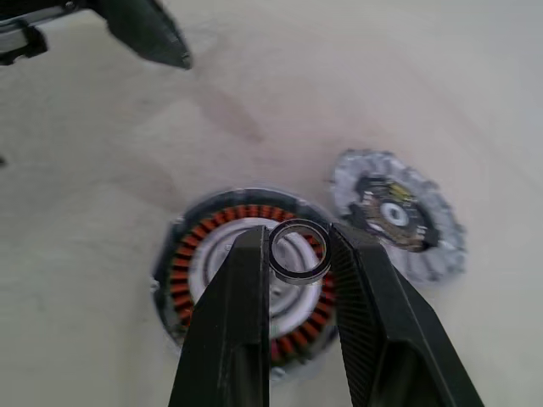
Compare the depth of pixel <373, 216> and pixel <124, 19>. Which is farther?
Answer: Pixel <373, 216>.
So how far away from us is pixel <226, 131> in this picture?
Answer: 238 mm.
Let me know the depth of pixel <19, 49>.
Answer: 159 mm.
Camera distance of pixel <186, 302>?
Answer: 144 mm.
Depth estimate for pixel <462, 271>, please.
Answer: 182 mm.
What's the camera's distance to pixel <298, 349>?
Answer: 136 mm.
